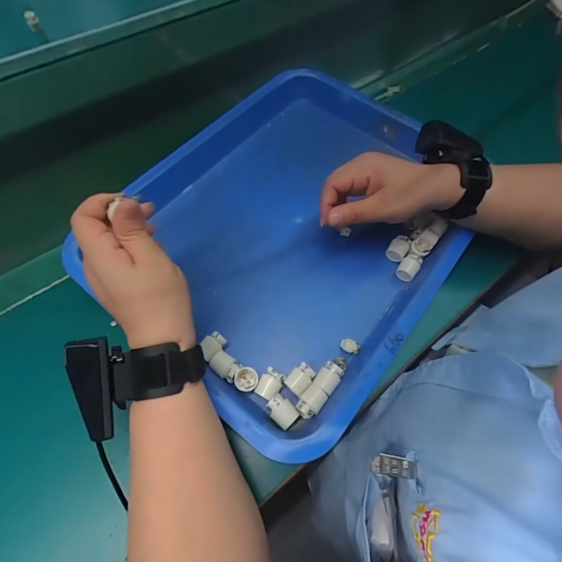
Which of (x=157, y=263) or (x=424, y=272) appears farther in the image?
(x=424, y=272)

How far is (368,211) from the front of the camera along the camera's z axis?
1.010 feet

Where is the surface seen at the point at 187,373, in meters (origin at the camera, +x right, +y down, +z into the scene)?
(-0.065, 0.065, 0.227)

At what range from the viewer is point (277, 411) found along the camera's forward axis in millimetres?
285

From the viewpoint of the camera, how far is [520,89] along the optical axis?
76.1 centimetres

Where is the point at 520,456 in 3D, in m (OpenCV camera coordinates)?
(0.123, 0.090, 0.166)

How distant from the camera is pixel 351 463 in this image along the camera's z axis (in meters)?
0.354

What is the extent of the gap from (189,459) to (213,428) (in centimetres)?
3.1

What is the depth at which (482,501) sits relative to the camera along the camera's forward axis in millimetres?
165

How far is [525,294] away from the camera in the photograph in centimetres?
27.7

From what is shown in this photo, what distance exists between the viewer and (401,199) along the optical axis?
30.7 cm

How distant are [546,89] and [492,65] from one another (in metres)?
0.218

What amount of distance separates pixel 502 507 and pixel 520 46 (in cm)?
95.2

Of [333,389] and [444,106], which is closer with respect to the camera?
[333,389]

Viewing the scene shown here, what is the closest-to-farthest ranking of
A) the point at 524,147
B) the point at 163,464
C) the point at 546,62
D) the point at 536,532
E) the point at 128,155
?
the point at 536,532 → the point at 163,464 → the point at 128,155 → the point at 546,62 → the point at 524,147

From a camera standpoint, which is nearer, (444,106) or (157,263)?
(157,263)

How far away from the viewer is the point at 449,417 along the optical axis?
8.49 inches

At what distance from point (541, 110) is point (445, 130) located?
735mm

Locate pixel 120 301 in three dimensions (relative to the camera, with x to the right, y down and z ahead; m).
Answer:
(-0.110, 0.014, 0.222)

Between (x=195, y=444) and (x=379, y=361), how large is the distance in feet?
0.547

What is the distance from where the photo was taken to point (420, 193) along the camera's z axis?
1.016 feet

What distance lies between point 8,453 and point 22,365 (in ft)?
0.282

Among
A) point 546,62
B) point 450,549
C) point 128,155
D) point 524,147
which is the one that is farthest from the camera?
point 524,147
